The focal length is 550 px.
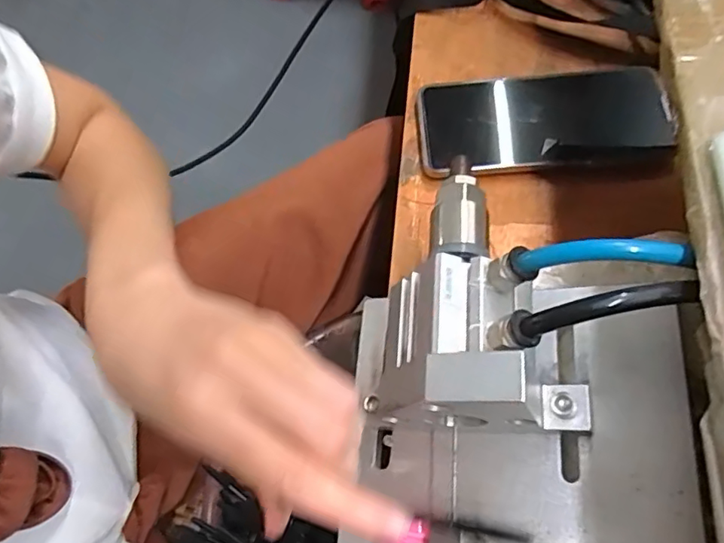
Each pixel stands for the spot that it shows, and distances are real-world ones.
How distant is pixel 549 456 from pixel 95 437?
280 mm

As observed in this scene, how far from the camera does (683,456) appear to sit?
22.8 centimetres

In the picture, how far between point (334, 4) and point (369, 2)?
9.4cm

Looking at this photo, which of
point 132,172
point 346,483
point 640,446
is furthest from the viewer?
point 132,172

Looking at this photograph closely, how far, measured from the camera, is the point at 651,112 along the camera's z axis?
38.3 centimetres

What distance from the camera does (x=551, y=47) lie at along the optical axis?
0.42m

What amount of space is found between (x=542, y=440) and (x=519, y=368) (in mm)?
71

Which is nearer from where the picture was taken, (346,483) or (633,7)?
(346,483)

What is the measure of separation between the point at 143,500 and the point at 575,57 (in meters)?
0.44

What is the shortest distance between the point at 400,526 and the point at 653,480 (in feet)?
0.38

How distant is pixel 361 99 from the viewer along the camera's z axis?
5.030ft

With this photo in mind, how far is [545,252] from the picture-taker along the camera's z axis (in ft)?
0.69

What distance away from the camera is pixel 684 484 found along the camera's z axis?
22.2cm

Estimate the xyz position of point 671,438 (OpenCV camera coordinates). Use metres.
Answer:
(0.132, 0.072, 0.232)

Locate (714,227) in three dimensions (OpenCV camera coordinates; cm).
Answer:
(11.9, -1.5, 18.6)

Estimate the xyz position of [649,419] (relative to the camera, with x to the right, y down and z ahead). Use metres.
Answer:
(0.126, 0.065, 0.238)

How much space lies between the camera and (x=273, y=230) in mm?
458

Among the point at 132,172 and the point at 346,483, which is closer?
the point at 346,483

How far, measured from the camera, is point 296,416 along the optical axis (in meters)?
0.19

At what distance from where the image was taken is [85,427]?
35.2 centimetres

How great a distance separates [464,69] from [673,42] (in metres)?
0.20

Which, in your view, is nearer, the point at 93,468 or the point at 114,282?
the point at 114,282

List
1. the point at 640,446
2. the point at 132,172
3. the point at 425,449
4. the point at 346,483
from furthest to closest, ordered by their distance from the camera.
the point at 132,172, the point at 425,449, the point at 640,446, the point at 346,483
